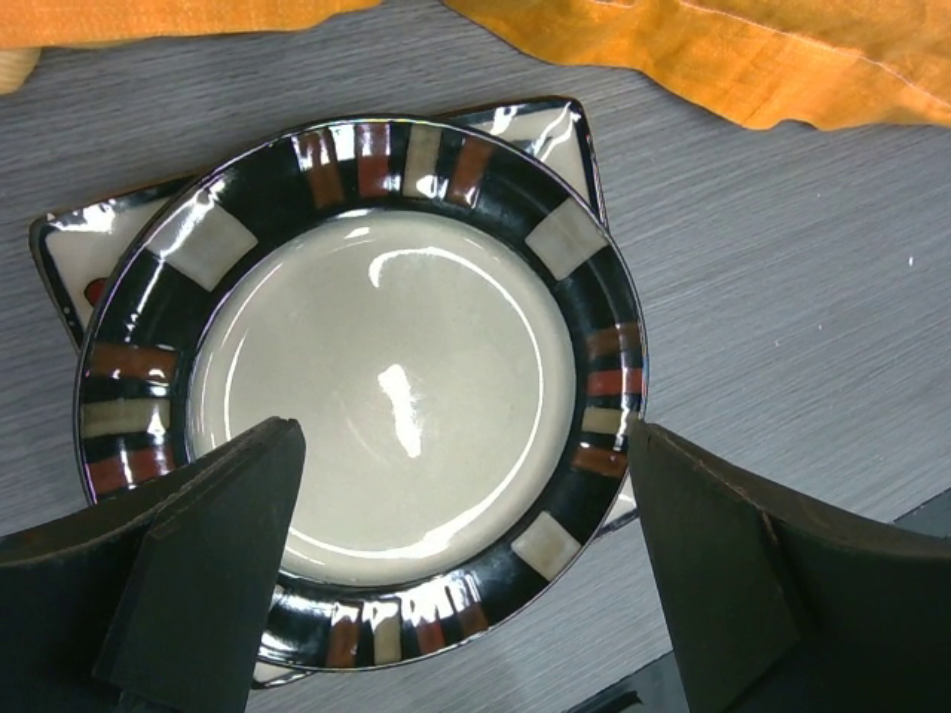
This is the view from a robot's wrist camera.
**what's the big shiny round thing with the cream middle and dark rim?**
it's a round plate.

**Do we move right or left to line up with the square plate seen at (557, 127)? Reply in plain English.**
The answer is right.

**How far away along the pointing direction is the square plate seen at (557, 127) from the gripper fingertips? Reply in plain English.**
Looks like 0.146 m.

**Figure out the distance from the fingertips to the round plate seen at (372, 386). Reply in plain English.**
0.098 m in a straight line.

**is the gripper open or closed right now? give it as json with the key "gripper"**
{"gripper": "open"}

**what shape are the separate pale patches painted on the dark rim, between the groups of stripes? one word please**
squares

